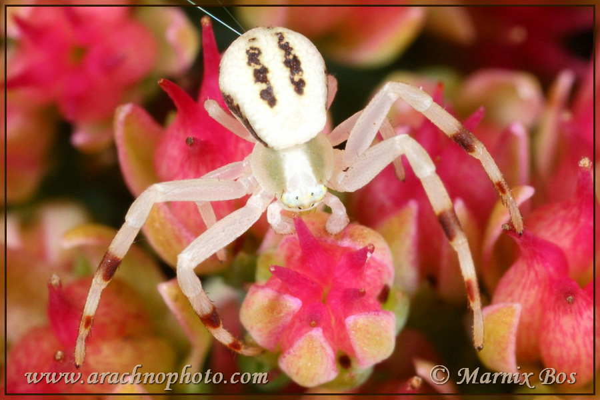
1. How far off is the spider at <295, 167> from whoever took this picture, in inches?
1.6 inches
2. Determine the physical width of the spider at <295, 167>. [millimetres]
15 millimetres
